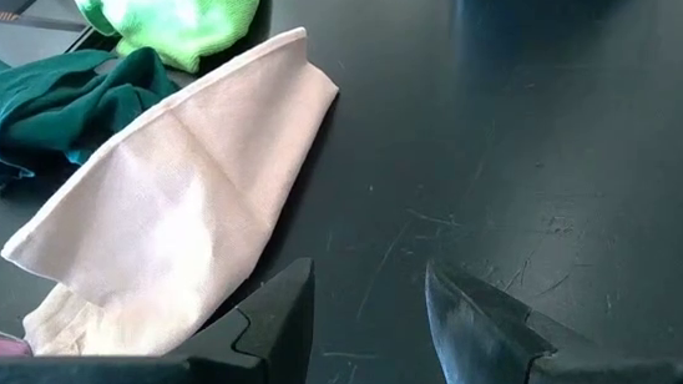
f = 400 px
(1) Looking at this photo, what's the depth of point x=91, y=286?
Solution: Around 0.225 metres.
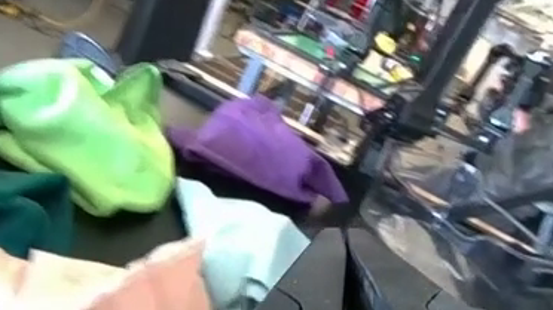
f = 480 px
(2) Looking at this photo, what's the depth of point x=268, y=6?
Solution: Around 4.638 metres.
